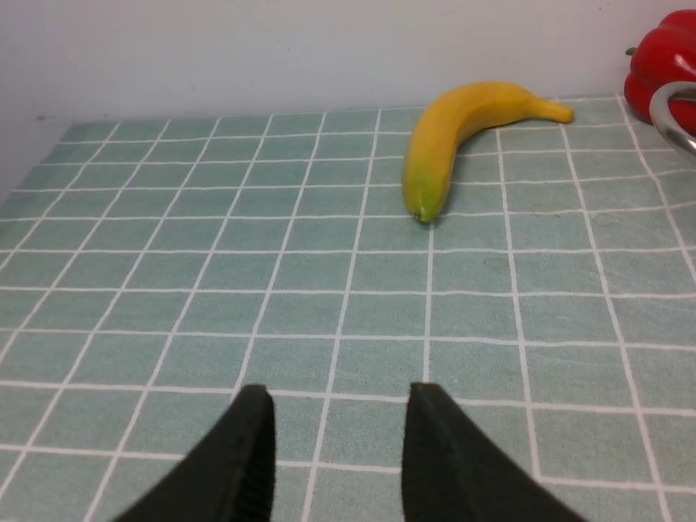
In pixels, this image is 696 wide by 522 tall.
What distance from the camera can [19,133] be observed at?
1.957 feet

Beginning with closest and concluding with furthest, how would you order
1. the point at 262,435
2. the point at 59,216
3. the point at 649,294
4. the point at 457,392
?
the point at 262,435 < the point at 457,392 < the point at 649,294 < the point at 59,216

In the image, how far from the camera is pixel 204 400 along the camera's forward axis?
0.32 meters

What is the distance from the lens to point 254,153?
0.51 metres

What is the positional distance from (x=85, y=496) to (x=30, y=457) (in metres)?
0.04

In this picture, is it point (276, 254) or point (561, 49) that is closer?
point (276, 254)

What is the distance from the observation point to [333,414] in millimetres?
304

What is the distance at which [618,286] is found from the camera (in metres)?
0.36

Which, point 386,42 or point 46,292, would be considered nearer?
point 46,292

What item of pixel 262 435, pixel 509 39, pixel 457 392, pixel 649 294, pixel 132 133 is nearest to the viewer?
pixel 262 435

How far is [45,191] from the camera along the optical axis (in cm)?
49.2

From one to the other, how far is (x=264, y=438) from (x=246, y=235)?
33.7 cm

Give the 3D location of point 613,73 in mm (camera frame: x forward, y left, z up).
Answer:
(520, -206, 146)

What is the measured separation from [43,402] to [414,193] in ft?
0.80

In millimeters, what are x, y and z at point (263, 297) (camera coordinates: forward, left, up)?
(375, 49, -21)

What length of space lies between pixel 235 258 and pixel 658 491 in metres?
0.26

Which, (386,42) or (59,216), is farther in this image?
(386,42)

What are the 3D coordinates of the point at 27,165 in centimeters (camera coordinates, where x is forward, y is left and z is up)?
(61.9, 30.6, 9.1)

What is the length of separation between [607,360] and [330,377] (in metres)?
0.13

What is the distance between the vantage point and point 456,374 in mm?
318

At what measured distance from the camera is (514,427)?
29.2cm

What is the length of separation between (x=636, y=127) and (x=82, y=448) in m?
0.42

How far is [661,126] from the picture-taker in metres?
0.34
